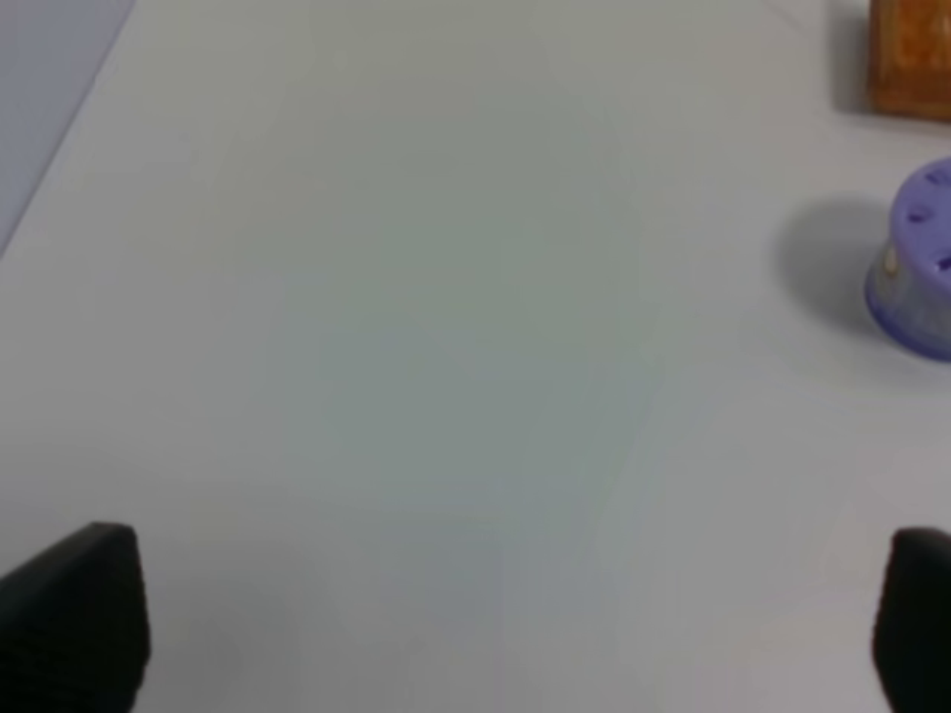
Looking down the gripper's axis, the fingertips are behind the low purple-lidded tub at (917,266) by 0.234 metres.
Seen from the wrist camera, the low purple-lidded tub at (917,266) is offset from the fingertips by 0.165 metres to the right.
